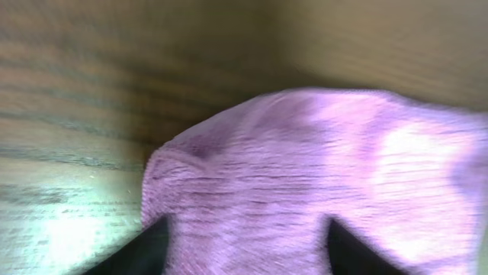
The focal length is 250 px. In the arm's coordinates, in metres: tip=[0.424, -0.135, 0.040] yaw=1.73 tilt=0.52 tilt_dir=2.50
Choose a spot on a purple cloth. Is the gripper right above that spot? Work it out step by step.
Purple cloth: pixel (368, 157)
Going straight down, the gripper lands at: (212, 190)
Gap right in the image ≈ 0.119 m
Gap up in the image ≈ 0.011 m
Image right, in the arm's axes = (cos(yaw), sin(yaw)) = (cos(1.73), sin(1.73)) = (-0.159, 0.987)
Image up, in the arm's axes = (-sin(yaw), cos(yaw)) = (-0.987, -0.159)
Move = gap right × image right + gap up × image up = 0.119 × (-0.159, 0.987) + 0.011 × (-0.987, -0.159) = (-0.030, 0.116) m
Goal = tip + move = (0.424, -0.135) + (-0.030, 0.116) = (0.394, -0.019) m
Length of the move = √((-0.030)² + 0.116²) = 0.120 m
Lined up (within 0.02 m)? 0.120 ≥ 0.02, so no
